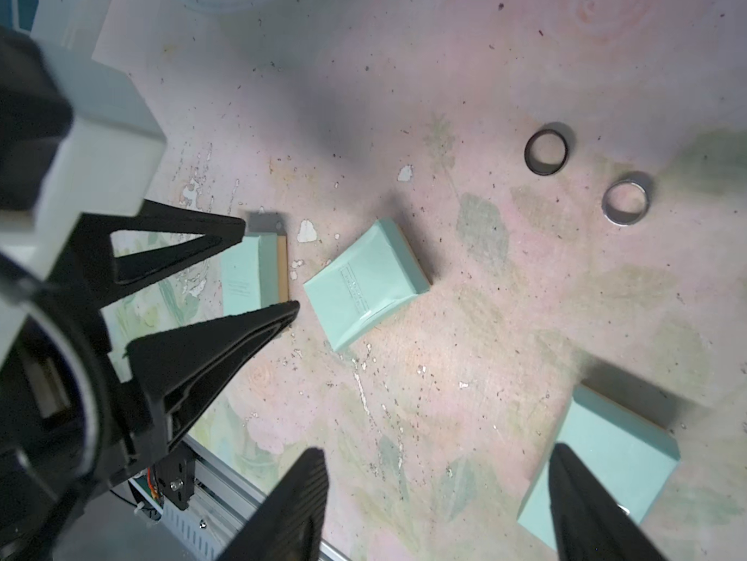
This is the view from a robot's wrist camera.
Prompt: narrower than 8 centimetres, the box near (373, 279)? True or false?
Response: True.

